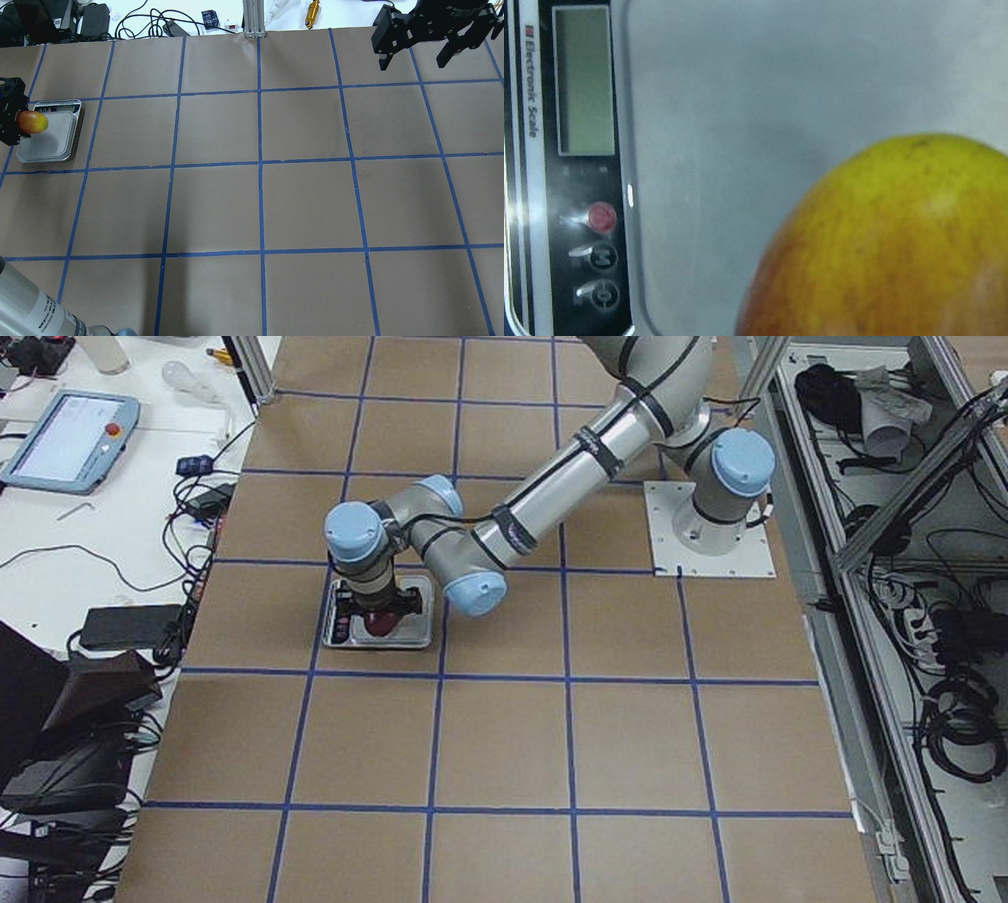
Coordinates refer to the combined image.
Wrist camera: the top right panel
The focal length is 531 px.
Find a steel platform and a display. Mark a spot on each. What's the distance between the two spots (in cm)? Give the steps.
Steel platform: pixel (804, 95), depth ≈ 18.1 cm
Display: pixel (579, 78), depth ≈ 19.4 cm
Offset across the image ≈ 8.3 cm
Depth offset = 19.4 − 18.1 = 1.3 cm
Total distance = √(offset across the image² + depth offset²) = √(8.3² + 1.3²) = 8.4 cm
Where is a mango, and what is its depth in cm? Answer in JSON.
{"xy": [902, 313], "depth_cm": 10.2}
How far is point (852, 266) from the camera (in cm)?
10.6
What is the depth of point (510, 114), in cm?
19.5
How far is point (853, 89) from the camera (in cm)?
18.1
